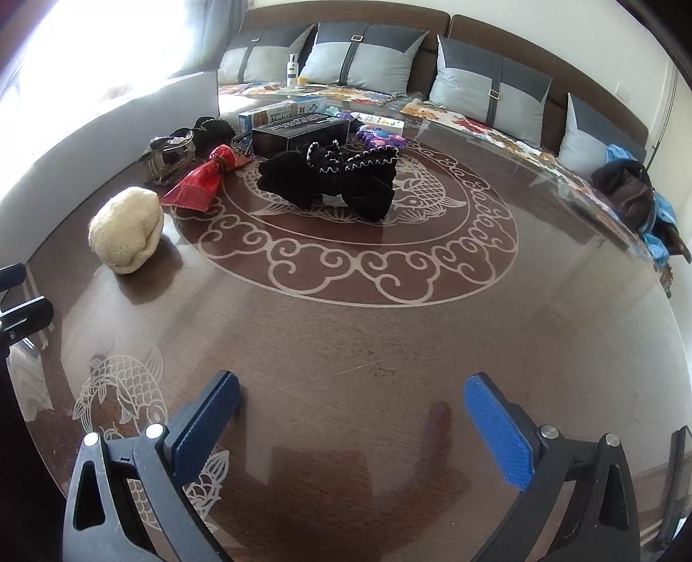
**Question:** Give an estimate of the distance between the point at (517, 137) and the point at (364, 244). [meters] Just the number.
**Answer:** 1.206

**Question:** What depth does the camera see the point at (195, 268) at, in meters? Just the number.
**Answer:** 0.153

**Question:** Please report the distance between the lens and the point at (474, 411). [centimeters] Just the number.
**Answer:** 9.7

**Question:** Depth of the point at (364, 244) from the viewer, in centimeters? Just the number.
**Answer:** 18.1

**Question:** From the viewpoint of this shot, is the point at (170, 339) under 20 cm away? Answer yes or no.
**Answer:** Yes

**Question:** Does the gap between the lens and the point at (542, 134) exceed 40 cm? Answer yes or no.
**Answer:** Yes

